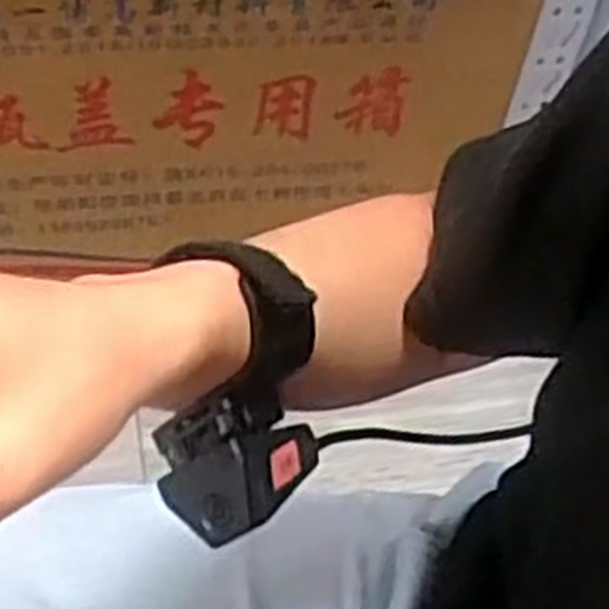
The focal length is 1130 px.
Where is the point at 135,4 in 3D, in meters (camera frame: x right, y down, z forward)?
(-0.126, -0.225, 0.832)

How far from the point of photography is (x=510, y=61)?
0.97m

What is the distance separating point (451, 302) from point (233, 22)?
492 millimetres

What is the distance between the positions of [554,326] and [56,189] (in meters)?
0.68

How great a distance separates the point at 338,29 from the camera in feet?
2.89

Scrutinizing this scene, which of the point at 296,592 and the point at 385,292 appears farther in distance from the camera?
the point at 296,592

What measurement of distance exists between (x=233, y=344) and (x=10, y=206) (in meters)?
0.73

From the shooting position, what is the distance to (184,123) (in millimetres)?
969

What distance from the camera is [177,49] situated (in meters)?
0.89

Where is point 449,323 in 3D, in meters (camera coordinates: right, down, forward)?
(0.056, 0.007, 0.442)

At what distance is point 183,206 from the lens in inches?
42.11

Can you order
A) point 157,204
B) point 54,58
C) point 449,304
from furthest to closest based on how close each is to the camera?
1. point 157,204
2. point 54,58
3. point 449,304

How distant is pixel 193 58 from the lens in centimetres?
89.4

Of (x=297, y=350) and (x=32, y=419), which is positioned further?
(x=297, y=350)

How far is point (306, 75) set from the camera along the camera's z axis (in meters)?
0.93

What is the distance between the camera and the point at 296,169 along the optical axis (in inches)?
41.20

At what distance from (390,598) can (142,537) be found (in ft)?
0.46

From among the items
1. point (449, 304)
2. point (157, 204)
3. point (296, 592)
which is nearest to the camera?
point (449, 304)

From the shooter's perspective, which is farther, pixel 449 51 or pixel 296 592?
pixel 449 51

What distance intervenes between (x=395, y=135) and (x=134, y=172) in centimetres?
24.0

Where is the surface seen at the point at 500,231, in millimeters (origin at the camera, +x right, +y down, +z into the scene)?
(72, -27, 414)

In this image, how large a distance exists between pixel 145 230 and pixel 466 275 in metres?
0.71

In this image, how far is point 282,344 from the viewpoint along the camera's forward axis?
0.38m
